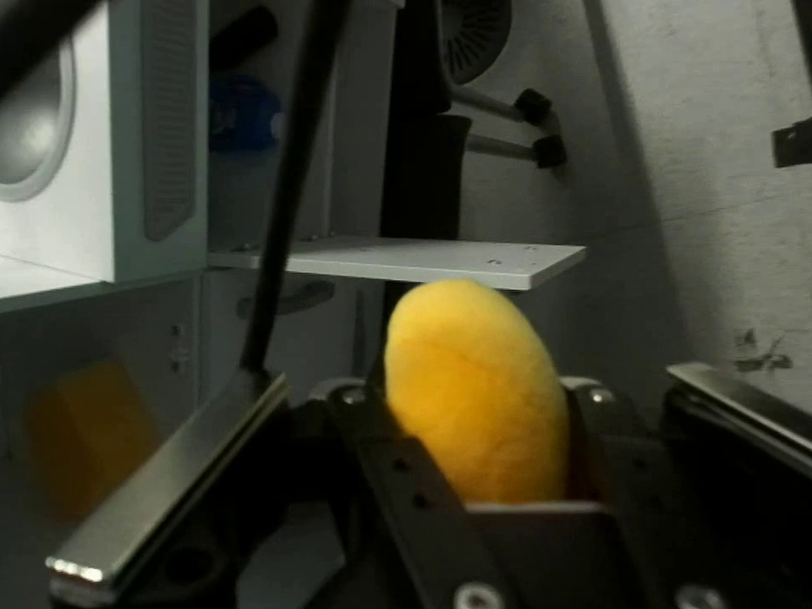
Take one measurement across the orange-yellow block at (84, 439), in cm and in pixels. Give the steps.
Real size ≈ 11.2 cm
Endpoints: (34, 468), (142, 407)
Size in the image = √((142 − 34)² + (468 − 407)²) = 124 px
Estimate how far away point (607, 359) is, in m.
1.132
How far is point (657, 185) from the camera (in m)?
1.043
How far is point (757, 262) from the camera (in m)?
0.987
